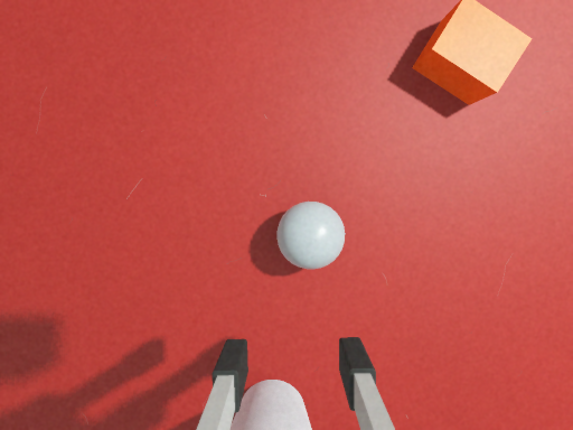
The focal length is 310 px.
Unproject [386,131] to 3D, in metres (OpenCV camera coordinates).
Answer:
(0.069, -0.057, 0.211)

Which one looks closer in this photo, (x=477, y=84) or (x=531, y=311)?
(x=477, y=84)

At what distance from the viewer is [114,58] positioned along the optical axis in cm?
20.5

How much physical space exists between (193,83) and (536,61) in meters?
0.233

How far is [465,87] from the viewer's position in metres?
0.196

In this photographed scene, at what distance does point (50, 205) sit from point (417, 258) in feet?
0.851

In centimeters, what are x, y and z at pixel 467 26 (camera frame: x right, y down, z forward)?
(10.5, -11.0, 17.9)

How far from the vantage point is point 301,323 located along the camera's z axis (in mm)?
222

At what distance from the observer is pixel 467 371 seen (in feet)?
0.742

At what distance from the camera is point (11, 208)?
0.213 m

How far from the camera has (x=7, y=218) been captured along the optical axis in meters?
0.213

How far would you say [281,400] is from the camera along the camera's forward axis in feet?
0.653

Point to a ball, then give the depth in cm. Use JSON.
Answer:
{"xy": [310, 235], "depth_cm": 17.3}

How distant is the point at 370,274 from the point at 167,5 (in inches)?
9.01

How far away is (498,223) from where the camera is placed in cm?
21.7

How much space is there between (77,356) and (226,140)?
0.619 feet

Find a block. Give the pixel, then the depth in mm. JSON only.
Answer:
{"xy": [471, 52], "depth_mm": 180}
